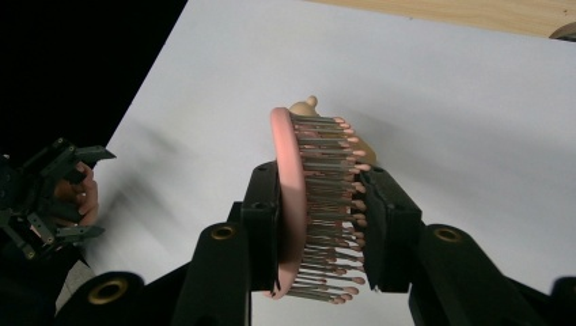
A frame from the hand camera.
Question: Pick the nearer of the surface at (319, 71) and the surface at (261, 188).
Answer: the surface at (261, 188)

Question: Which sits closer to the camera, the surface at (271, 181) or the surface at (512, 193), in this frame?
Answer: the surface at (271, 181)

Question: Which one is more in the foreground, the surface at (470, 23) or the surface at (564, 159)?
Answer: the surface at (564, 159)

